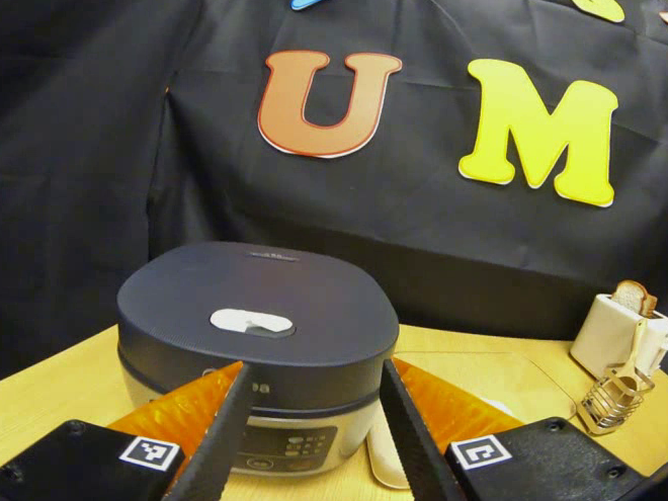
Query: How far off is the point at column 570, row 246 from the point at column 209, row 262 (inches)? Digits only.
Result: 24.4
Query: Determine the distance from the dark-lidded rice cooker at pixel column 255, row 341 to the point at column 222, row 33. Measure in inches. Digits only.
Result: 35.4
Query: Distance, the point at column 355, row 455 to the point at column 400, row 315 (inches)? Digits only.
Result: 17.3
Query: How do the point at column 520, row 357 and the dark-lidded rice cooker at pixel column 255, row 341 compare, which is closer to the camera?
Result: dark-lidded rice cooker at pixel column 255, row 341
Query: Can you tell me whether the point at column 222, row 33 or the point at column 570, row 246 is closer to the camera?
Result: point at column 570, row 246
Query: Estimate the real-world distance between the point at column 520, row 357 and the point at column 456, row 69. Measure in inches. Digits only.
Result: 25.8
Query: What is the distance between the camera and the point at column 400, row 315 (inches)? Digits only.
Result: 26.3
